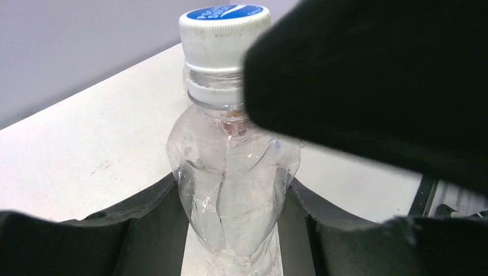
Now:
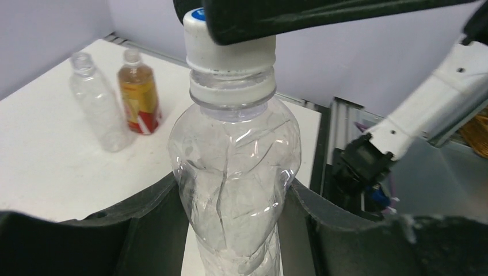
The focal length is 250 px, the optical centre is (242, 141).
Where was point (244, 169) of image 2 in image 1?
moved
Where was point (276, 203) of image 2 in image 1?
moved
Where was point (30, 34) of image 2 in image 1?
[159, 16]
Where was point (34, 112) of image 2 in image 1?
[145, 86]
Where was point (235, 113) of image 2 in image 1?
moved
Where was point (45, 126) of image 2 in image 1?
[151, 101]
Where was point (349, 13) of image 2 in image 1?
moved
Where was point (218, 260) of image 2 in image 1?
moved
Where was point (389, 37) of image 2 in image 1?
out of view
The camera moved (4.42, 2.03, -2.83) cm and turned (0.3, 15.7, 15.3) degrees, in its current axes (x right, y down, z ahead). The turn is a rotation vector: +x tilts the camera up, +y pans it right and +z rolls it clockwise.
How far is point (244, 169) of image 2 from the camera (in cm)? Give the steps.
In image 1: it moved, so can't triangulate
Estimated depth: about 9.2 cm
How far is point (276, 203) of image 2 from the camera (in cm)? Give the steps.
In image 1: it moved, so can't triangulate
Estimated depth: about 10.1 cm
